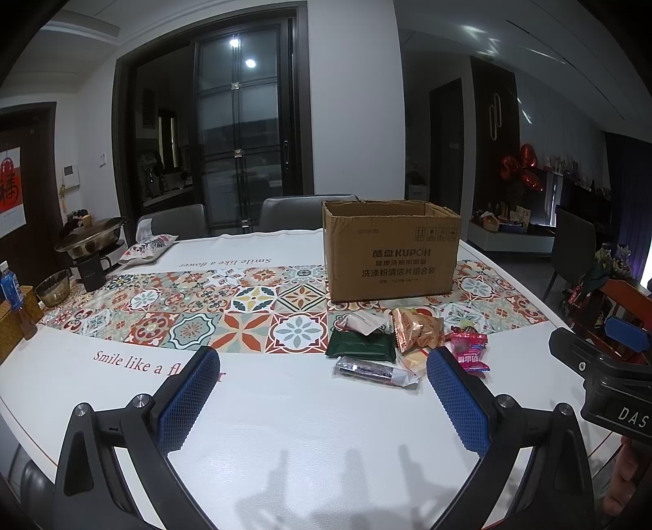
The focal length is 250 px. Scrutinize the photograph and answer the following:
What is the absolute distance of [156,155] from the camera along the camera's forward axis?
8.210 ft

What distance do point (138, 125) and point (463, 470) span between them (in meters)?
3.157

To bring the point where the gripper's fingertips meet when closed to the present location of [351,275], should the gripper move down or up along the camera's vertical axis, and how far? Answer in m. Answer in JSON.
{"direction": "up", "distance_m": 0.037}

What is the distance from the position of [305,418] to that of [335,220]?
0.273 metres

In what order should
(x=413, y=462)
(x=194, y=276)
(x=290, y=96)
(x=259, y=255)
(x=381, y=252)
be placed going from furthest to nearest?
(x=290, y=96)
(x=259, y=255)
(x=194, y=276)
(x=381, y=252)
(x=413, y=462)

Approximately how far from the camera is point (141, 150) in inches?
82.96

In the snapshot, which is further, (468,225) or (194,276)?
(468,225)

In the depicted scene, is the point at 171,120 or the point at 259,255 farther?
the point at 171,120

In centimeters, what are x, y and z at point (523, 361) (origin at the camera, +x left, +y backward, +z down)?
(-29.9, -26.9, 12.4)

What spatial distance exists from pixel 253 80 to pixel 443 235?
1668 mm

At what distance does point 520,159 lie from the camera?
1.958 metres

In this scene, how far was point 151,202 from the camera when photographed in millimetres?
1906

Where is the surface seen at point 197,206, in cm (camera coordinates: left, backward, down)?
(53.3, -93.8, -30.2)

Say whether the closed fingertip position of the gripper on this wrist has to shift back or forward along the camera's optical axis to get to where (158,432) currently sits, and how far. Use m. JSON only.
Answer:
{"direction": "back", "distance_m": 0.077}

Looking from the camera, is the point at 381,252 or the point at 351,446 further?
the point at 381,252

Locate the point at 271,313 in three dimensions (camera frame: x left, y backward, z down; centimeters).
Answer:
(8.9, -41.9, 6.1)

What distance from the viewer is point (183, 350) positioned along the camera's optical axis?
1.079 ft

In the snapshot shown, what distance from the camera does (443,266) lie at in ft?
1.361

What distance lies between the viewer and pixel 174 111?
276.6cm

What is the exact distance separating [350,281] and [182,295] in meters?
0.359

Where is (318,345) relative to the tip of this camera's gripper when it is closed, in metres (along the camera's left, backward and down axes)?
(0.006, -0.216, 0.061)

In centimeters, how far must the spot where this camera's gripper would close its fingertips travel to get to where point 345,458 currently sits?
15.6

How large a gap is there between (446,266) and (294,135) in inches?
56.00

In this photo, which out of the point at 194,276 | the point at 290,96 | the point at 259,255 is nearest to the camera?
the point at 194,276

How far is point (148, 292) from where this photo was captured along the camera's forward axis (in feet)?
1.629

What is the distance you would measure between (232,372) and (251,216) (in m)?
1.578

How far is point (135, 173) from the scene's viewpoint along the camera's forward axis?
1550 mm
